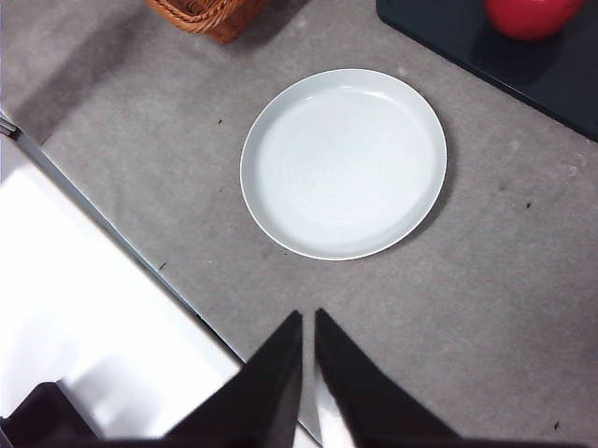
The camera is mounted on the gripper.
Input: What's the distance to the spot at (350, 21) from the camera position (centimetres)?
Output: 44.0 cm.
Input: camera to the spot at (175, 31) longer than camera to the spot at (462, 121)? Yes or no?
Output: Yes.
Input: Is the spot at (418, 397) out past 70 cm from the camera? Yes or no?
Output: No.
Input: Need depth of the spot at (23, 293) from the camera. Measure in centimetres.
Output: 43.1 cm.
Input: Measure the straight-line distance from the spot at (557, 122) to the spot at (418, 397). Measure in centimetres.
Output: 25.9 cm.
